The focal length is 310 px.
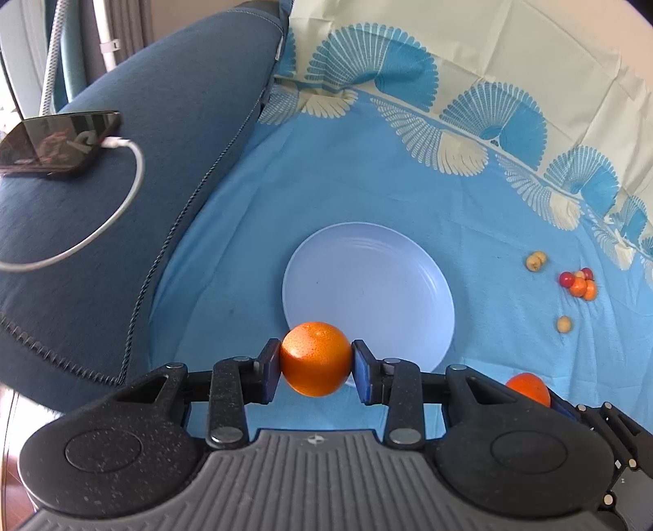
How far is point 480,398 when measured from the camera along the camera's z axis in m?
0.077

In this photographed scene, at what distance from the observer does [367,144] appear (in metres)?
0.454

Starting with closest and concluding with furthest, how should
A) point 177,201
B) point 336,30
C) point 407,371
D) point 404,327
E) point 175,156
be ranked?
point 407,371
point 175,156
point 177,201
point 404,327
point 336,30

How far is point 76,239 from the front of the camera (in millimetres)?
162

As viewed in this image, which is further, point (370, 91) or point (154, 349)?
point (370, 91)

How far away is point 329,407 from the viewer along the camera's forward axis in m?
0.269

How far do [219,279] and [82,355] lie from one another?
170 millimetres

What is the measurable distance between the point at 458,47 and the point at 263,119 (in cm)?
39.0

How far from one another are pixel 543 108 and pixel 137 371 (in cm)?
80.1

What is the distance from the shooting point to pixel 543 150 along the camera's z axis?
50.2 centimetres

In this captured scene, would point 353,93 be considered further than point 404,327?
Yes

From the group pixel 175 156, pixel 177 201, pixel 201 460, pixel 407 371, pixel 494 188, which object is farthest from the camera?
pixel 494 188

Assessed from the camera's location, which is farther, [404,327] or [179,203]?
[404,327]

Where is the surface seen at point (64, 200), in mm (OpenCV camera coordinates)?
(-187, -54, 160)

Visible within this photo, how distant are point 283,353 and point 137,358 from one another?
0.618 feet

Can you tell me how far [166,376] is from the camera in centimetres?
8.3

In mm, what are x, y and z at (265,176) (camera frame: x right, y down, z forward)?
(-72, -130, 390)

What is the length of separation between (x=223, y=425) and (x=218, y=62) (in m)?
0.413

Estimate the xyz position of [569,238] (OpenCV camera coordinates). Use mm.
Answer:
(517, -72, 466)

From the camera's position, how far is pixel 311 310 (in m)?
0.307

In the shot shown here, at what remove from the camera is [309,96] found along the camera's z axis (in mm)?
491

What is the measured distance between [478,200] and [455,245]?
0.412 feet

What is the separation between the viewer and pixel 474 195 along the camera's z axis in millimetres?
458
